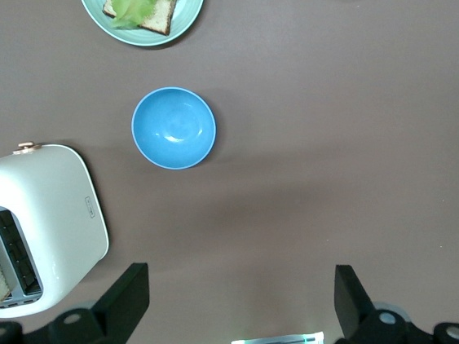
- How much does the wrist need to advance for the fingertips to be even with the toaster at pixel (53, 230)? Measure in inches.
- approx. 10.6 inches
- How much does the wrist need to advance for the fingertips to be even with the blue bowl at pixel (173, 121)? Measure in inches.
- approx. 15.6 inches
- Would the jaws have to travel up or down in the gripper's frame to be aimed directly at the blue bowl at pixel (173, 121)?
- up
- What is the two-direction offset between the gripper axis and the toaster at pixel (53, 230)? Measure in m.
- left by 0.285 meters, then down by 0.072 meters
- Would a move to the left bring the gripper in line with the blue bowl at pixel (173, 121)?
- yep
